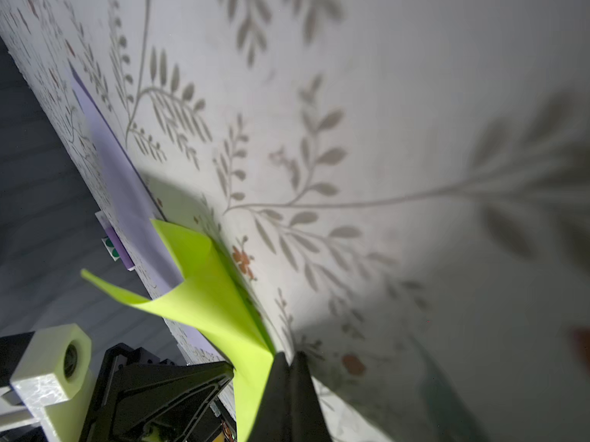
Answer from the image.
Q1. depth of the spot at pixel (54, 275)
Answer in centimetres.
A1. The spot at pixel (54, 275) sits about 57.2 centimetres away.

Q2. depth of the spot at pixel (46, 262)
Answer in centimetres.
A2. The spot at pixel (46, 262) sits about 56.1 centimetres away.

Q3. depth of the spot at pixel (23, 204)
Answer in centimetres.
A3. The spot at pixel (23, 204) sits about 52.4 centimetres away.

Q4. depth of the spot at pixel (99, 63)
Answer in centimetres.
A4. The spot at pixel (99, 63) sits about 11.0 centimetres away.

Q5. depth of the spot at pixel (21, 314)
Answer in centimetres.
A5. The spot at pixel (21, 314) sits about 54.5 centimetres away.

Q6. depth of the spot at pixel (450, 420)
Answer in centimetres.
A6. The spot at pixel (450, 420) sits about 5.0 centimetres away.

